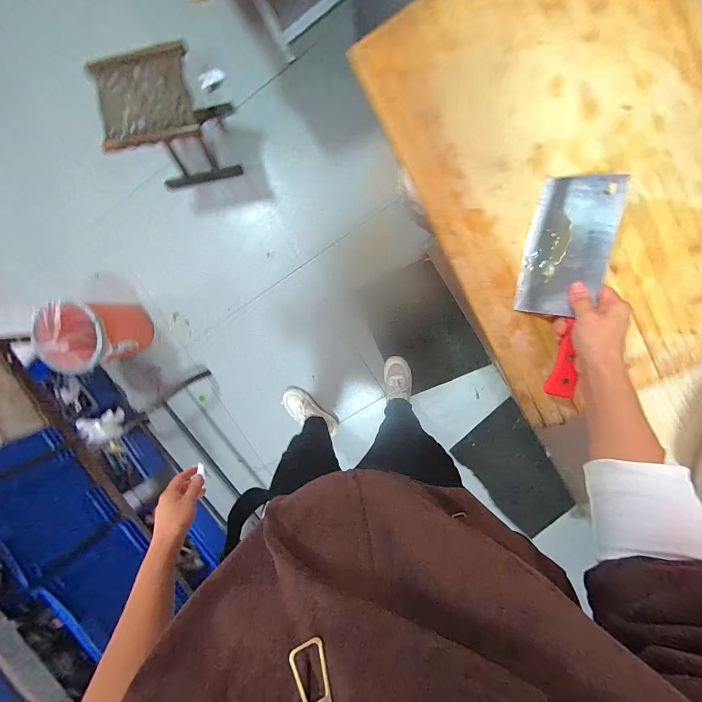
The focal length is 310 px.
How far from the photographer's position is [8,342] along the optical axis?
3.319ft

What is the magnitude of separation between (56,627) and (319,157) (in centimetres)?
167.9

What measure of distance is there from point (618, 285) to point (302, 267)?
0.98 m

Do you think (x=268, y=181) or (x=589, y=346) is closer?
(x=589, y=346)

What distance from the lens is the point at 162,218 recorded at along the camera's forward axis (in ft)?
4.04

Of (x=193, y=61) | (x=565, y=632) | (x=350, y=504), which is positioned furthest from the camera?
(x=193, y=61)

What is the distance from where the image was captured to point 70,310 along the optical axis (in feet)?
3.44

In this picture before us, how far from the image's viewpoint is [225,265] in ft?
4.01

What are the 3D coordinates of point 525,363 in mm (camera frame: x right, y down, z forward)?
(241, 17, 432)

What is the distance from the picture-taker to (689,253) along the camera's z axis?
0.39m

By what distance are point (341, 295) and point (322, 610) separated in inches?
44.12

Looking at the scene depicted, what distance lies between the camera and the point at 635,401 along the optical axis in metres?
0.32

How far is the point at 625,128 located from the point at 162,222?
1.39 m

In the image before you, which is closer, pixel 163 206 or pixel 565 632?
pixel 565 632

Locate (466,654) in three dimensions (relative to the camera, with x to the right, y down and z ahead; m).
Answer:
(0.042, 0.110, 0.114)

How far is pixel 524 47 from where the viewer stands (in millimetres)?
377

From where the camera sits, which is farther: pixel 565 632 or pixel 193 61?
pixel 193 61

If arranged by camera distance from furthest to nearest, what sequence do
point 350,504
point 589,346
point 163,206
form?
point 163,206 → point 589,346 → point 350,504

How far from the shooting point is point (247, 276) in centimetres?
121.4

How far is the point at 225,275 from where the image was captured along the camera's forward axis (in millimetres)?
1227

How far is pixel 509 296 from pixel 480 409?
84.6 centimetres

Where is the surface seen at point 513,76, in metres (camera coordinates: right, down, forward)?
(0.198, -0.335, 0.384)

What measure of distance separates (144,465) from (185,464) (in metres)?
0.14
